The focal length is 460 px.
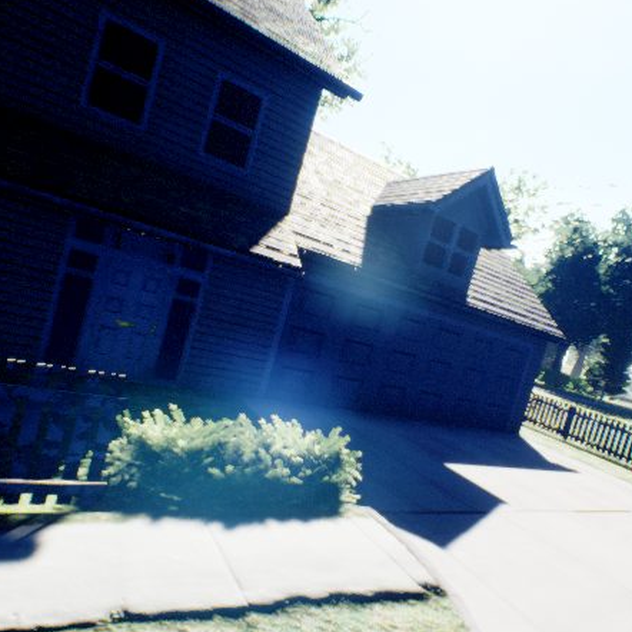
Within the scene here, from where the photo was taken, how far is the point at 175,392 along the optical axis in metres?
8.89

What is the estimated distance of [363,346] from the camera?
11424 millimetres

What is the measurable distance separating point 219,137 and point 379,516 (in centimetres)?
770

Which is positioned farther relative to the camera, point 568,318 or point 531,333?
point 568,318

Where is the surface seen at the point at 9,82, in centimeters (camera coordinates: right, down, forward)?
(-474, -360, 739)

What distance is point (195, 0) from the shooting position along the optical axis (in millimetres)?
8072

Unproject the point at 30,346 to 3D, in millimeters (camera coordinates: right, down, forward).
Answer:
(-4909, 552, 8010)

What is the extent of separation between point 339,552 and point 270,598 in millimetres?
1107

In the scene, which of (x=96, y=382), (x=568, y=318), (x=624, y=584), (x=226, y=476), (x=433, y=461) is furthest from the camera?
(x=568, y=318)

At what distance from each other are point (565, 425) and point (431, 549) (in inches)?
555

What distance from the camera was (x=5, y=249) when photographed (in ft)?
25.1

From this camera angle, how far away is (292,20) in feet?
36.6

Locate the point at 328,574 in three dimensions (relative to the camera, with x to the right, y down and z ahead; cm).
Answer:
(11, 230, 396)

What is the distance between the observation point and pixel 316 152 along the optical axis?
557 inches

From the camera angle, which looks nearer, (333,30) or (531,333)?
(531,333)

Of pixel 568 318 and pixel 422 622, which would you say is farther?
pixel 568 318

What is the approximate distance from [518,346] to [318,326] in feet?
24.0

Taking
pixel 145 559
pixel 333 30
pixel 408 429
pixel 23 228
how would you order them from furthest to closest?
pixel 333 30 → pixel 408 429 → pixel 23 228 → pixel 145 559

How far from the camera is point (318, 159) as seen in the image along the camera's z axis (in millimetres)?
13816

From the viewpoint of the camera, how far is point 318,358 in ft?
35.6

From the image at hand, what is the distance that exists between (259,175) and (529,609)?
27.4ft

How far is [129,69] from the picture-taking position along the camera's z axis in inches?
335

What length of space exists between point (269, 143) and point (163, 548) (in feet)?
25.9
